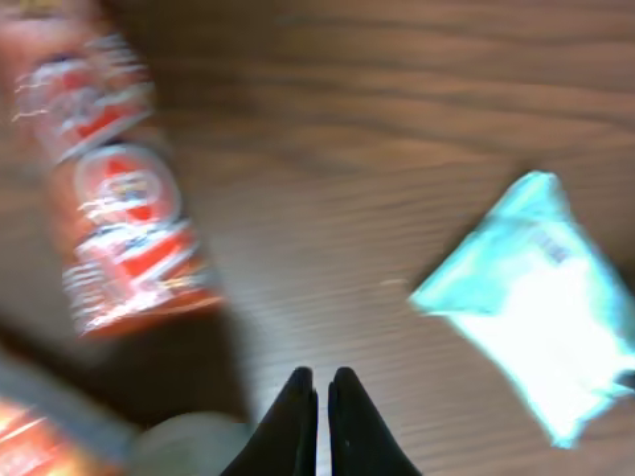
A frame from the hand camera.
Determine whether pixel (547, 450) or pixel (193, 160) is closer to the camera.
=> pixel (193, 160)
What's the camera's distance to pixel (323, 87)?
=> 18.6 cm
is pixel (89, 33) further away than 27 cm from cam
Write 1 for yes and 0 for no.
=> 0
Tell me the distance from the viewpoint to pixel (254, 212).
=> 18.6 cm
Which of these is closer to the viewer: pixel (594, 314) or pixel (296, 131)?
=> pixel (296, 131)
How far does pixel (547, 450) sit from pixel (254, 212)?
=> 22.2 cm
